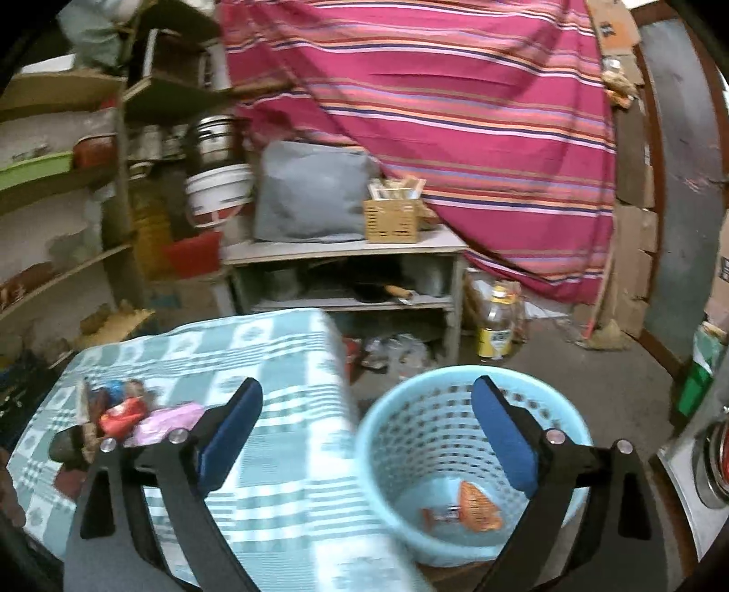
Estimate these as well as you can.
Is the light blue perforated plastic basket located at <455, 437> or is the surface at <373, 144> the farther one from the camera?
surface at <373, 144>
Is the surface at <562, 379> or is the orange wrapper located at <476, 501> the farther one from the camera?
surface at <562, 379>
Is the surface at <315, 262> or is the surface at <459, 375> the farther one from the camera?
surface at <315, 262>
Find the distance between the surface at <207, 207> and the camera. (Unit: millimetres) Just the number.
949
What's the z-distance of the surface at <533, 212> from the camera? (Unit: millimetres) Just the number.
1029
What's the range from the camera to the surface at <305, 265>? (Unit: millimetres) Just the number.
1027
